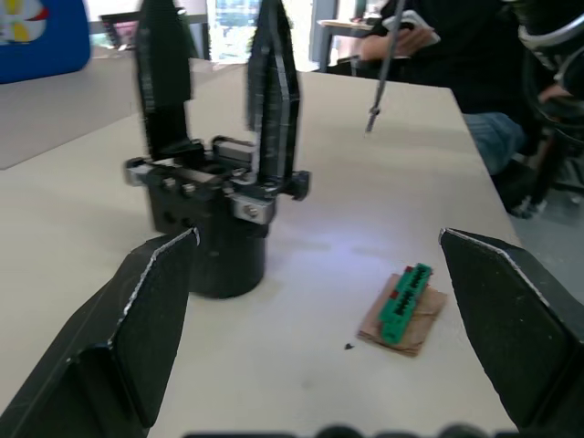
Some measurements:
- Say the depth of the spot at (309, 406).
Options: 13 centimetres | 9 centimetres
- 13 centimetres
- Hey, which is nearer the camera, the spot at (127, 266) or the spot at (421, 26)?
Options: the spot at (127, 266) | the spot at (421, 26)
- the spot at (127, 266)
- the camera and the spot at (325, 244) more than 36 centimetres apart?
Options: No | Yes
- No
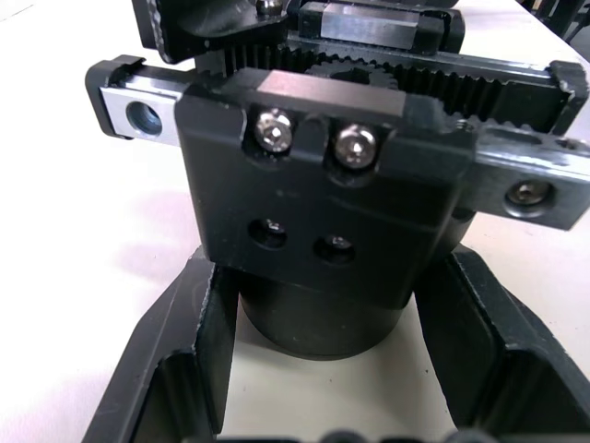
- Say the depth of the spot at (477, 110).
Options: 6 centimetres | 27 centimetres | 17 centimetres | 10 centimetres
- 6 centimetres
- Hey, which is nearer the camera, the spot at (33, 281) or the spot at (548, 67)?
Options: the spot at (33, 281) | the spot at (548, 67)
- the spot at (548, 67)
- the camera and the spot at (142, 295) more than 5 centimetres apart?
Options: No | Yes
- Yes
